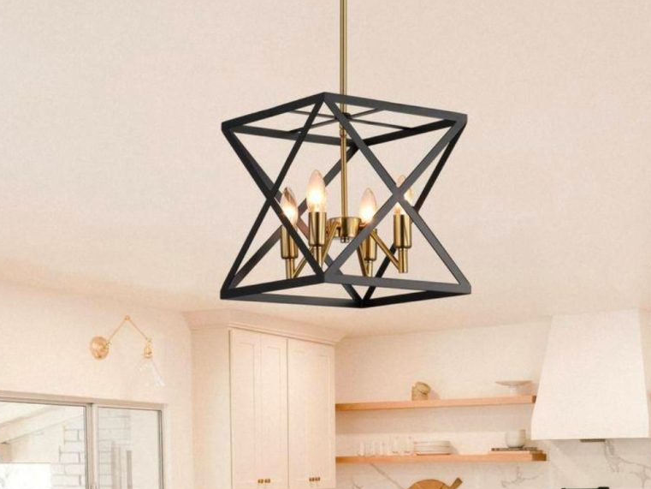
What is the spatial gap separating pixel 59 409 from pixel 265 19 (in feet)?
13.5

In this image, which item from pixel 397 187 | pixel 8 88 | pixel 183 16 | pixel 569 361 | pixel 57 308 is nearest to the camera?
pixel 397 187

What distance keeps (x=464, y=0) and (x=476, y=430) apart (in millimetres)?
5857

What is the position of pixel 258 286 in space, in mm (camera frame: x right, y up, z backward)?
(-127, -80, -2054)

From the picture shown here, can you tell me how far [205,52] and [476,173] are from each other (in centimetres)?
143

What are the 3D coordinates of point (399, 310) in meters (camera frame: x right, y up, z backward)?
(0.49, -0.44, -7.14)

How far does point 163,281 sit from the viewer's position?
19.2 ft

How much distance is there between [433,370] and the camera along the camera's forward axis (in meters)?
8.14

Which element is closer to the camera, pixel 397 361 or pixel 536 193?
pixel 536 193

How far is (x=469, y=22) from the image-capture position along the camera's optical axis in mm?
2501

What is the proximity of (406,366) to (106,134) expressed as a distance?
5294 millimetres

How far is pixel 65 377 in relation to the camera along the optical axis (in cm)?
600

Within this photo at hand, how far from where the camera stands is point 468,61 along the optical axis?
2744 mm

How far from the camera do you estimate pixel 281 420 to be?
24.3 ft

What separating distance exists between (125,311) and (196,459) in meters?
1.14

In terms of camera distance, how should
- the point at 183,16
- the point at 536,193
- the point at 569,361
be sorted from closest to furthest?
the point at 183,16 → the point at 536,193 → the point at 569,361

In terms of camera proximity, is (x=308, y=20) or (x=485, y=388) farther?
(x=485, y=388)

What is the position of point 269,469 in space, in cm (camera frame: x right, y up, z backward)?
(-37, -151, -722)

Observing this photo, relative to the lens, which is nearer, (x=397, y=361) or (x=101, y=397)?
(x=101, y=397)

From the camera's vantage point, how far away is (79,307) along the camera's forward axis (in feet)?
20.3

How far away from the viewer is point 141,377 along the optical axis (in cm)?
662

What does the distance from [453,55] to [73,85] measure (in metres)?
1.00

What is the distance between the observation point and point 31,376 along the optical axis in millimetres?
5768
